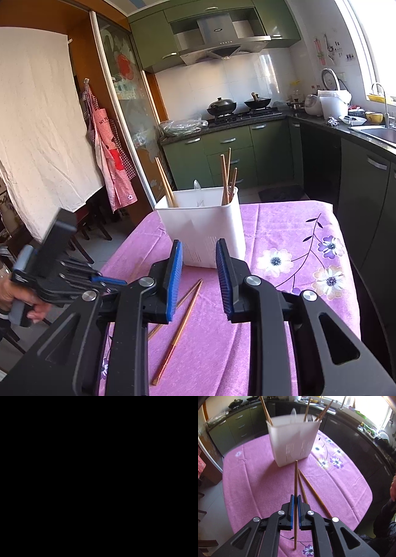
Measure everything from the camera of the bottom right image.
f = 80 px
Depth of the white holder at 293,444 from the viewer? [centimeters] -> About 21.3 cm
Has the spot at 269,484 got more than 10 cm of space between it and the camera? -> Yep
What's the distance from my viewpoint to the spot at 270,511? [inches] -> About 8.0 in
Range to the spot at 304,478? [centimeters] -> About 26.5 cm
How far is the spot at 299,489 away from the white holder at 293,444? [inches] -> About 5.3 in
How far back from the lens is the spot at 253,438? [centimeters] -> About 143.0 cm
